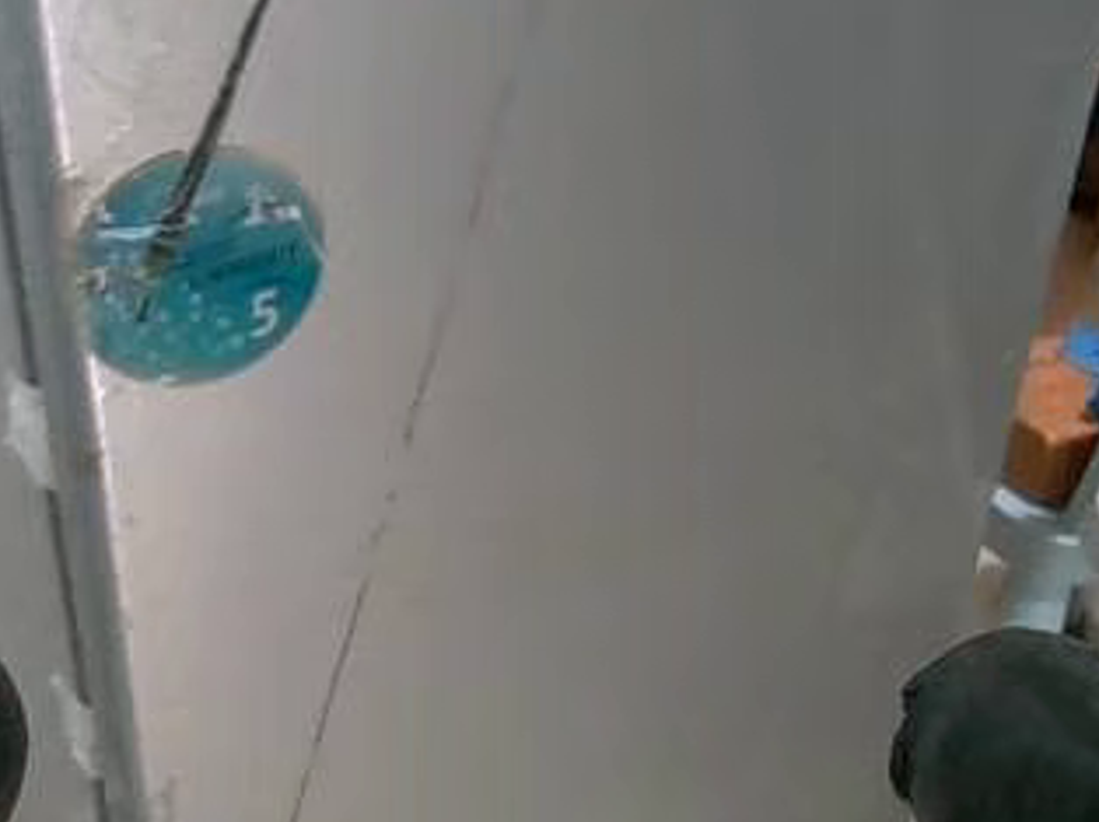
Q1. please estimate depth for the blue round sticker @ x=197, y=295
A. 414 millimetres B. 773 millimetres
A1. A. 414 millimetres

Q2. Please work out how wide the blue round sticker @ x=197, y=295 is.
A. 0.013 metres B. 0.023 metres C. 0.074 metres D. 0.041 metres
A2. C. 0.074 metres

